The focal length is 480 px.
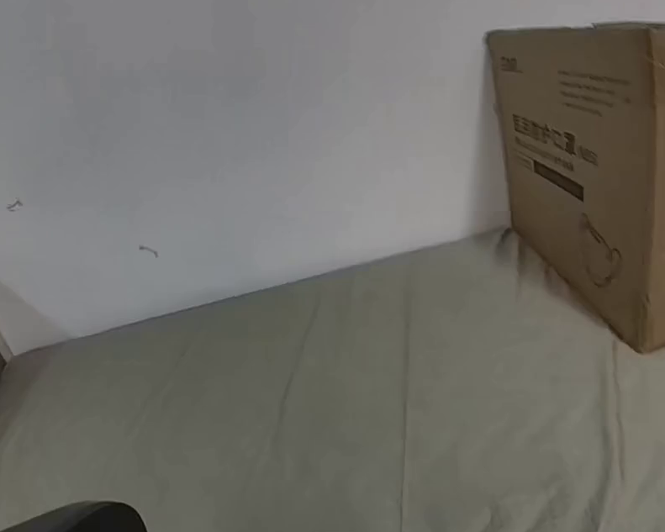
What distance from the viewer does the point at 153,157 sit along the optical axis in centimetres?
107.6

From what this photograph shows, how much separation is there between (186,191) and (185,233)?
4.19 inches

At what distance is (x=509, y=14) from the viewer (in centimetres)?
95.7

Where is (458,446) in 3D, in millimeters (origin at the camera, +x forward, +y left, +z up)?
(598, -163, -245)

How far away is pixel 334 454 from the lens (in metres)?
0.648

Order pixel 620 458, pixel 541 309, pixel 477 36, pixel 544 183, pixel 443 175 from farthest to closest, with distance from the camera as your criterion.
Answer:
pixel 443 175 → pixel 477 36 → pixel 544 183 → pixel 541 309 → pixel 620 458

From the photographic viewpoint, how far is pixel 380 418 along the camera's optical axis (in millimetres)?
690

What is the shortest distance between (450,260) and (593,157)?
0.471 m

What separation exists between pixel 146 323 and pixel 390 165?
0.736 meters

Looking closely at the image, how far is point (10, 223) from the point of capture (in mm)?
1122

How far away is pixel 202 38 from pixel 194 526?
0.935 metres

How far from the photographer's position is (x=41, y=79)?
3.211ft

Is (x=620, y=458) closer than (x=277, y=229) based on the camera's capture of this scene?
Yes

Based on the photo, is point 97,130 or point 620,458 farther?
point 97,130

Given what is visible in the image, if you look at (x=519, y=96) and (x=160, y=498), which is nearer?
(x=160, y=498)

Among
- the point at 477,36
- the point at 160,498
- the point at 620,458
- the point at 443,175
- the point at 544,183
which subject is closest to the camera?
the point at 620,458

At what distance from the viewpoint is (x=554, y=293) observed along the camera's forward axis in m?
0.858

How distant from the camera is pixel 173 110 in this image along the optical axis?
40.64 inches

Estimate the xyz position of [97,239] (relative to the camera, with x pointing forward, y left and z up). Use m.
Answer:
(1.153, 0.610, 0.067)

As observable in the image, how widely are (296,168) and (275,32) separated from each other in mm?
315

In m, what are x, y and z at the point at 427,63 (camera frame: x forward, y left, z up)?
(1.010, -0.203, 0.463)

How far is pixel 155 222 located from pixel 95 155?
22.5 cm

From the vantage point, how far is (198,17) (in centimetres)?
94.8
